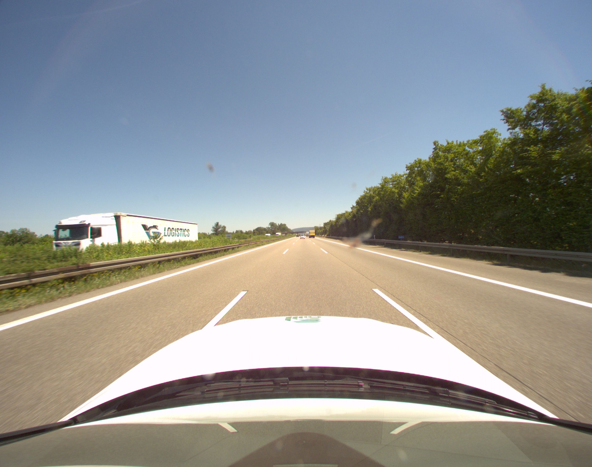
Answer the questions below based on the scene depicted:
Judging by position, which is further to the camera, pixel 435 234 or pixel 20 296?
pixel 435 234

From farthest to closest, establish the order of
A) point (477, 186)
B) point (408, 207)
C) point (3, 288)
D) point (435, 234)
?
point (408, 207) → point (435, 234) → point (477, 186) → point (3, 288)

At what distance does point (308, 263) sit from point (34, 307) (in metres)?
9.22

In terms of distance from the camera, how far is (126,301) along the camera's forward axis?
525cm

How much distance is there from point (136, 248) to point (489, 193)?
70.7 ft

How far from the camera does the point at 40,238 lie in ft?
99.3

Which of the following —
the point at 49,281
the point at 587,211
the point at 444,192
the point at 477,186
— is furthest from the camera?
the point at 444,192

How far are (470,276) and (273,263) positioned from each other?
27.7ft

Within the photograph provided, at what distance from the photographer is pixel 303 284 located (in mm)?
6759

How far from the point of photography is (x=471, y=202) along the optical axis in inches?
644

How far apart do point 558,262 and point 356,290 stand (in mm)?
11170

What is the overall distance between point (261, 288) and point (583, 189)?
1450 cm

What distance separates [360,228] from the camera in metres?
47.6

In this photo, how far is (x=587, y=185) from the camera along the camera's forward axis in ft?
31.6

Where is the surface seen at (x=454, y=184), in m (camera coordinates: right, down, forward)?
(13.25, -4.03, 18.97)

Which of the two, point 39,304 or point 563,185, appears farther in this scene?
point 563,185

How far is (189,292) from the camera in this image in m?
6.04

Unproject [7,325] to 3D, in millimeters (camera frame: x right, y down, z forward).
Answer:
(-5114, 1622, 3876)

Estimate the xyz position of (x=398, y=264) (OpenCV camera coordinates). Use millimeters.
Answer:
(4759, 1542, 10697)

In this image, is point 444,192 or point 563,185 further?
point 444,192

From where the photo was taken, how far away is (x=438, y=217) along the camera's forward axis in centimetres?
2037

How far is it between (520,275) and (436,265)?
115 inches

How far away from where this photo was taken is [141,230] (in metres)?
20.9
